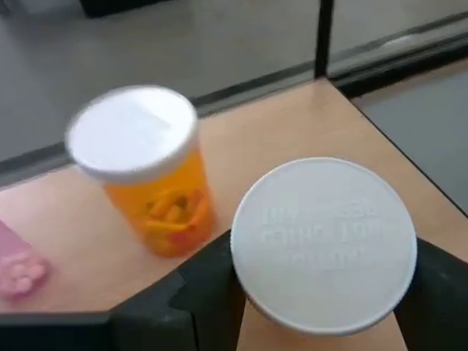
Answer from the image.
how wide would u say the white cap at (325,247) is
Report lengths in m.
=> I'd say 0.042 m.
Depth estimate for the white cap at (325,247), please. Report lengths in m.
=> Around 0.077 m.
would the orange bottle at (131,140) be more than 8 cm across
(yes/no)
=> no
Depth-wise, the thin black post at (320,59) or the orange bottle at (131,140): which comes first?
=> Pretty sure it's the orange bottle.
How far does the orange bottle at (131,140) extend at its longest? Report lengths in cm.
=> Around 7.2 cm, longest side.
